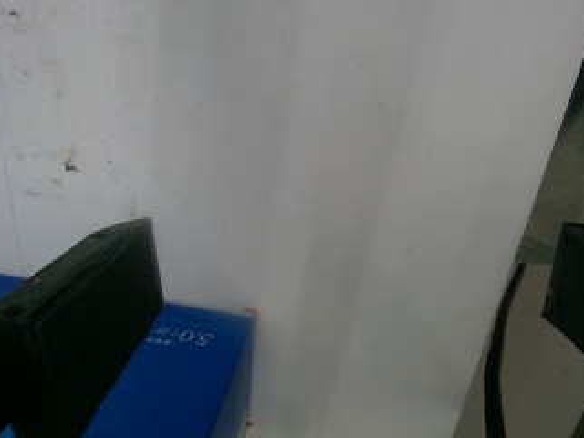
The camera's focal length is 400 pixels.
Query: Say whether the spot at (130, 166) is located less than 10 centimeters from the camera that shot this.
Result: no
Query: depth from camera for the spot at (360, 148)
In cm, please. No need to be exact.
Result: 20
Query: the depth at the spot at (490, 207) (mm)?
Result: 206
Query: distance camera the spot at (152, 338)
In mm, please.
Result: 222
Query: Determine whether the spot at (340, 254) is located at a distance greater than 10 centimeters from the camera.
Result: yes
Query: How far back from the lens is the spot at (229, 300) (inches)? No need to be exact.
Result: 10
